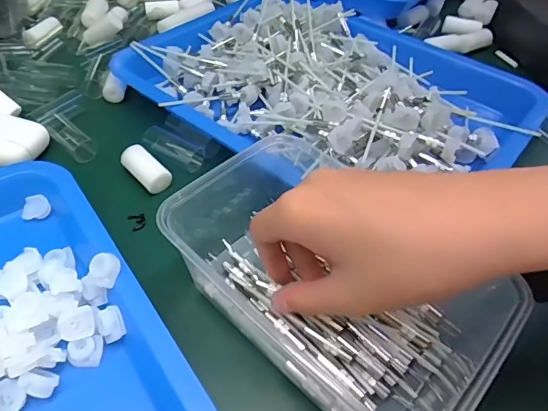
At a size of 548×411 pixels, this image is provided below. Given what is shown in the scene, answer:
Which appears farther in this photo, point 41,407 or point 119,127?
point 119,127

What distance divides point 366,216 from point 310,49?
0.260m

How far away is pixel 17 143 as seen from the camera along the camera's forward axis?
1.059 feet

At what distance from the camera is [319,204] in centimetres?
20.7

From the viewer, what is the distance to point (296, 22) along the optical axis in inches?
16.38

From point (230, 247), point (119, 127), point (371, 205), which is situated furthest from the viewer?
point (119, 127)

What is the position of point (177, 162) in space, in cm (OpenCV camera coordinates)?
(-7.6, -3.4, 34.8)

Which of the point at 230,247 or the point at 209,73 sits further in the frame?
the point at 209,73

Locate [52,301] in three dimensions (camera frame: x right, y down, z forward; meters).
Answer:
(-0.123, 0.053, 0.243)

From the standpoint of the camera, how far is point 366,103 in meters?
0.353

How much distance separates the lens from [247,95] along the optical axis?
0.395 metres

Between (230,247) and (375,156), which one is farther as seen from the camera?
(375,156)

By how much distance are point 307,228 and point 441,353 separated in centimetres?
12.0

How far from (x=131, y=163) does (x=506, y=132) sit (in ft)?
0.975

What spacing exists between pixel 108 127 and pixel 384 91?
0.237 metres

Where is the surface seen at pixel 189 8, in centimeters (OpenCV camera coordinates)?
(-10.0, -23.5, 51.6)

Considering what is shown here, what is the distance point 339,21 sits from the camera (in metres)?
0.457

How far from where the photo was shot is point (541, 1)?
21.31 inches

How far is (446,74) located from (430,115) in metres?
0.148

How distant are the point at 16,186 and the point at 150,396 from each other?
0.171m

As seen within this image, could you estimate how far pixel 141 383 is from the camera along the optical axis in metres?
0.238

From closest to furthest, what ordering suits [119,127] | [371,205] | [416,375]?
1. [371,205]
2. [416,375]
3. [119,127]

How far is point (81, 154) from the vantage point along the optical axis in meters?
0.344
